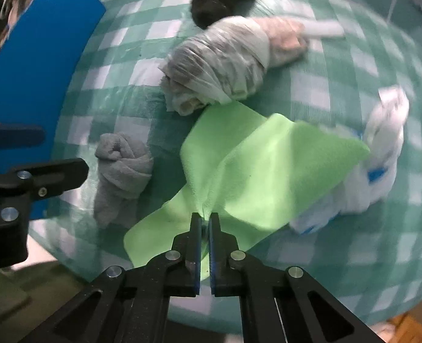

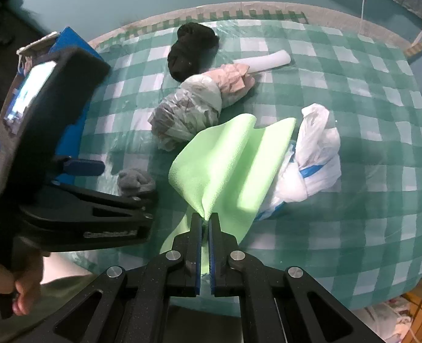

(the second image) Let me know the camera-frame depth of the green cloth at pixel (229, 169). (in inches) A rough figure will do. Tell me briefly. Its depth is about 5 inches.
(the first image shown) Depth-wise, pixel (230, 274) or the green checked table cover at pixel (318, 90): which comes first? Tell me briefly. I'd say pixel (230, 274).
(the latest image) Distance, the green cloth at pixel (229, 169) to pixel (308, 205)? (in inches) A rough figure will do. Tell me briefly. 4 inches or so.
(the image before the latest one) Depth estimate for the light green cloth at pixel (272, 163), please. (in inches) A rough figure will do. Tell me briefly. Around 4 inches.
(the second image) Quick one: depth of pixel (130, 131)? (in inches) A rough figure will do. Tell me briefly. The camera is 9 inches from pixel (130, 131).
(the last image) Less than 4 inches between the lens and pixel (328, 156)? Nope
